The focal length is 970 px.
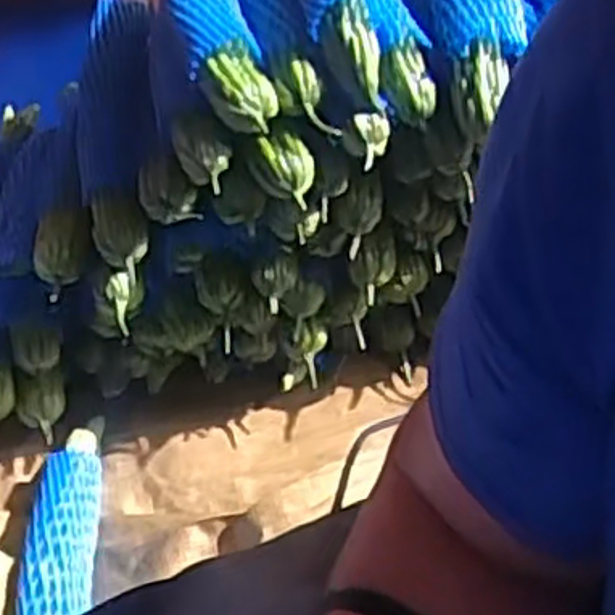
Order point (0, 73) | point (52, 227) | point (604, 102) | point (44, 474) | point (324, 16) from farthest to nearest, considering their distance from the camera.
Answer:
point (0, 73) → point (44, 474) → point (52, 227) → point (324, 16) → point (604, 102)

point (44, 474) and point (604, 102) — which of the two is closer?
point (604, 102)

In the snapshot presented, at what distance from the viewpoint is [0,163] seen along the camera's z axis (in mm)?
986

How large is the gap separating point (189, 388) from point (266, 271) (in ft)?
0.60

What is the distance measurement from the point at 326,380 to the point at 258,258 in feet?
0.57

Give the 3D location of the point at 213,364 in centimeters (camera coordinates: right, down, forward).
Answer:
(-9.2, 5.6, 95.4)

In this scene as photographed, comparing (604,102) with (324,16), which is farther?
(324,16)

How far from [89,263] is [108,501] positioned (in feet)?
0.78

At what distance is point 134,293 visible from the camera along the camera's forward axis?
0.82 m

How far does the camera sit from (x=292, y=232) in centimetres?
82.2

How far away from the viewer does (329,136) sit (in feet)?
2.47

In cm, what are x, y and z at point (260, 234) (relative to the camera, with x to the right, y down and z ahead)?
(-4.1, -6.3, 82.6)

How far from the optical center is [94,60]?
936mm

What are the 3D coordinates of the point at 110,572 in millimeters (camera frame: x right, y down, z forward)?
(-167, 224, 832)

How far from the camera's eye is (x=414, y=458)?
46.7 cm

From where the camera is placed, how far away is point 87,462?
2.985 ft

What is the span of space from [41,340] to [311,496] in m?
0.29

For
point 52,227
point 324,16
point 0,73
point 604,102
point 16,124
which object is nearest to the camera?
point 604,102

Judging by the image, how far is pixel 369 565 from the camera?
1.453ft

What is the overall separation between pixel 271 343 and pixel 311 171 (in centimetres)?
22.9

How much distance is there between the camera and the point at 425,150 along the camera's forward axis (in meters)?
0.81

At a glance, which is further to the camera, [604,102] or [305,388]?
[305,388]

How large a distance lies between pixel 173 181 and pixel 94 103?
0.702 feet
